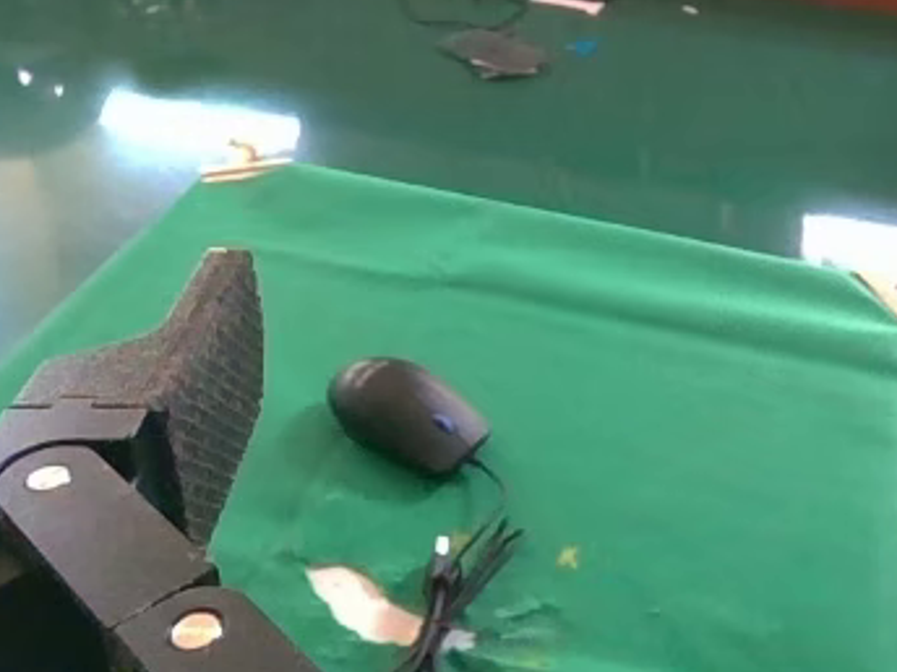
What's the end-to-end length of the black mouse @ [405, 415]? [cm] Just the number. 10
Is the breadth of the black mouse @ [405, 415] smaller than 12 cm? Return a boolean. True
